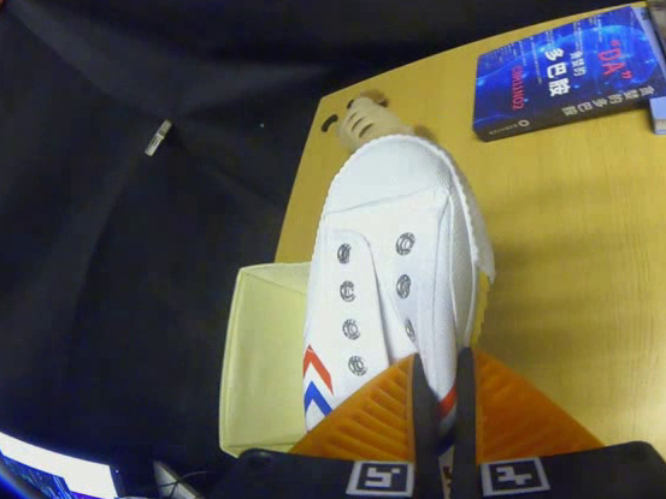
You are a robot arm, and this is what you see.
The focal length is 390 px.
Q: The wooden table located at (653, 233) is how far from the camera (centimeters)?
A: 31.3 cm
Q: The cream storage box located at (263, 354) is how far from the blue book located at (570, 71) (centimeters)?
A: 57.6 cm
Q: distance from camera to the cream storage box located at (263, 354) (centimeters)?
A: 49.7 cm
Q: What's the distance from my viewpoint to pixel (441, 297) (centimeters)?
A: 14.0 cm
Q: What distance is the blue book located at (570, 71) from the camera at (centimeters)?
A: 38.1 cm
